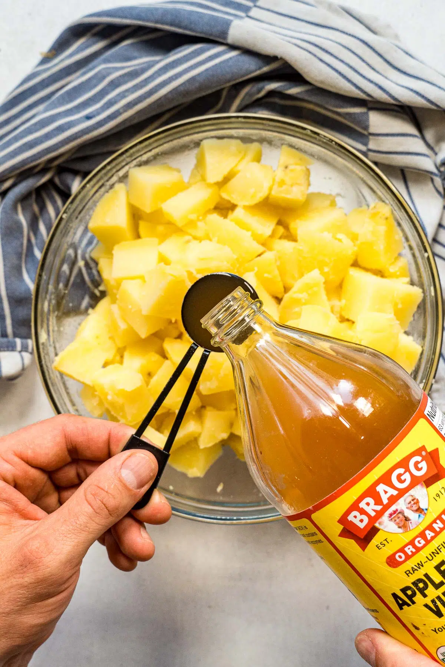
(1) What is the distance between the camera and pixel (23, 158)?
[A] 45 centimeters
[B] 79 centimeters
Solution: [A]
(2) depth of the pile of potato cubes seen at (249, 245)
[A] 20 centimeters
[B] 42 centimeters
Solution: [B]
(3) What depth would a depth sensor at the camera report for the cubed potato seen at (89, 346)?
[A] 43 centimeters
[B] 21 centimeters
Solution: [A]
